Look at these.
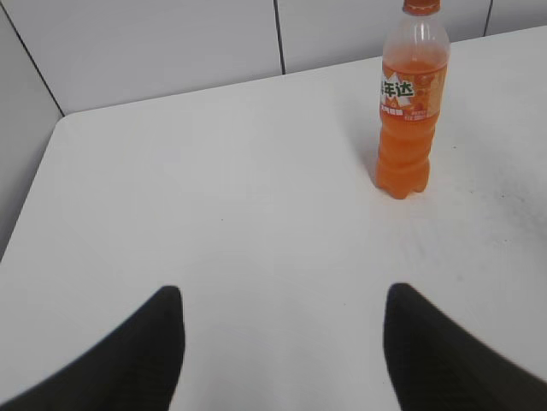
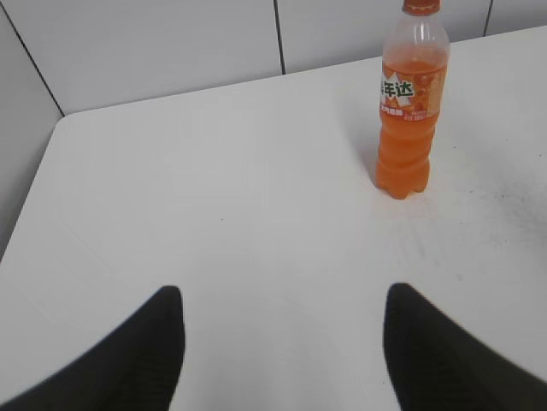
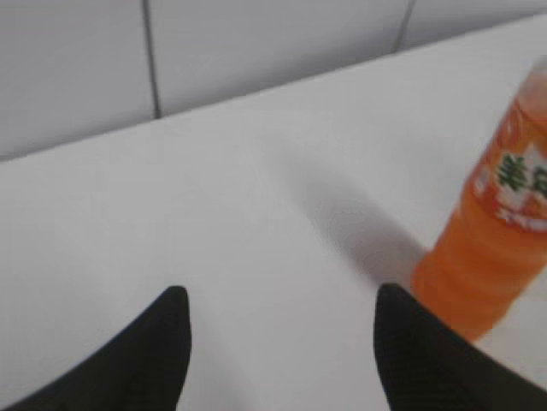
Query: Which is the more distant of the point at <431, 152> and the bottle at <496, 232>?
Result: the point at <431, 152>
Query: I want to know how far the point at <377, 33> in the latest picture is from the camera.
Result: roughly 56 centimetres
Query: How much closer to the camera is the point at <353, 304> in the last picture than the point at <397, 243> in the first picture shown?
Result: 15 centimetres
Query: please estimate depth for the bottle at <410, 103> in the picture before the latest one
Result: roughly 40 centimetres
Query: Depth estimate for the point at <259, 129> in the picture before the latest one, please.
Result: roughly 63 centimetres
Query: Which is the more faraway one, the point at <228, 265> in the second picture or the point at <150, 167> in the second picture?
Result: the point at <150, 167> in the second picture
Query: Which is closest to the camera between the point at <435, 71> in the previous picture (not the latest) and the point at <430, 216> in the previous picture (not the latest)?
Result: the point at <435, 71> in the previous picture (not the latest)
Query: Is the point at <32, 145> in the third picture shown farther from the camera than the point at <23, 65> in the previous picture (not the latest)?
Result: no
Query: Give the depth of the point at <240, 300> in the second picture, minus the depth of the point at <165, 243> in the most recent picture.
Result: 10 centimetres
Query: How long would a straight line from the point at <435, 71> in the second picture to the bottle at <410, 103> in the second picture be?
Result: roughly 4 centimetres
